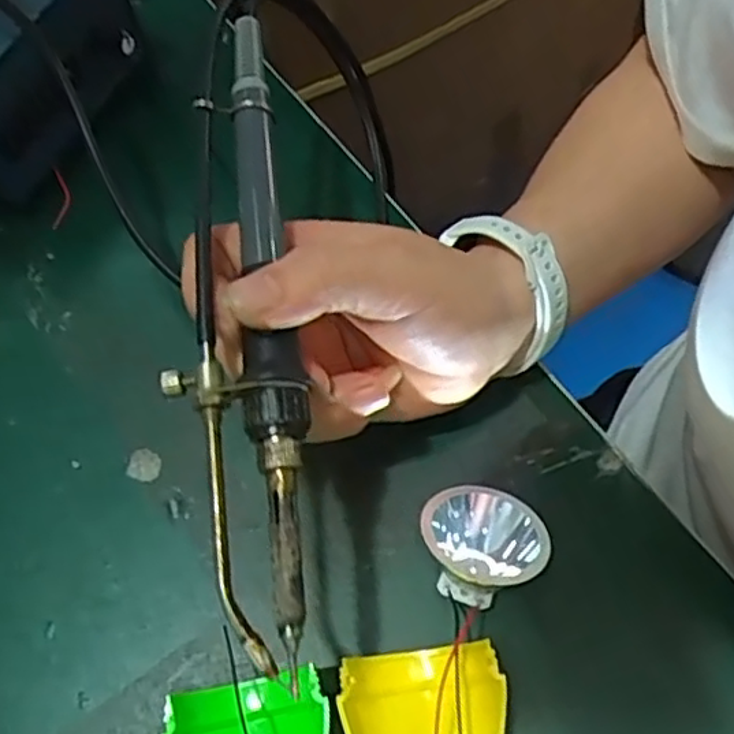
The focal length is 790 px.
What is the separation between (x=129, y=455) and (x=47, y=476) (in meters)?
0.03

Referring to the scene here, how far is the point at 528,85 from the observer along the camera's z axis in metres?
0.89

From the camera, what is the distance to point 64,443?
1.070 feet

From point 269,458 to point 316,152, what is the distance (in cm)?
21.3

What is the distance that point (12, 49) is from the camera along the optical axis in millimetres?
340

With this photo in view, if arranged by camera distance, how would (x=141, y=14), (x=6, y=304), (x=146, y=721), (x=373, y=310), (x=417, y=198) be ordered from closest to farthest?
(x=373, y=310)
(x=146, y=721)
(x=6, y=304)
(x=141, y=14)
(x=417, y=198)

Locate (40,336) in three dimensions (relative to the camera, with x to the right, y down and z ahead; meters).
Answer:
(-0.146, -0.013, 0.351)

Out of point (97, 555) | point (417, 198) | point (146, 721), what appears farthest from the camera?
point (417, 198)

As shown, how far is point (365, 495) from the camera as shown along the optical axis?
309mm

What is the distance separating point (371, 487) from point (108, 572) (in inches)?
4.17

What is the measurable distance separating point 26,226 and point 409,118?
498mm

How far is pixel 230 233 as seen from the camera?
0.26 m

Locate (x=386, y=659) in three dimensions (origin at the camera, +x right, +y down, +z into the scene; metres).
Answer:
(0.007, 0.102, 0.274)

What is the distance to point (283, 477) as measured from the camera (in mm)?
223

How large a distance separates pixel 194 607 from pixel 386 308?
0.458 feet

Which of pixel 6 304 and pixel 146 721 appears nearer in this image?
pixel 146 721

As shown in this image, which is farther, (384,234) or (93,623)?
(93,623)

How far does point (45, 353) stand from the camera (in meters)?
0.35

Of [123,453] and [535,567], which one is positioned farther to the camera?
[123,453]

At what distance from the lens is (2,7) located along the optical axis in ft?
1.08

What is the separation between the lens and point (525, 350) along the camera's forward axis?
11.74 inches

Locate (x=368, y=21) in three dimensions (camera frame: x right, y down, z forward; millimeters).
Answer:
(1, -314, 713)

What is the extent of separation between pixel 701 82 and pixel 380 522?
0.703 feet
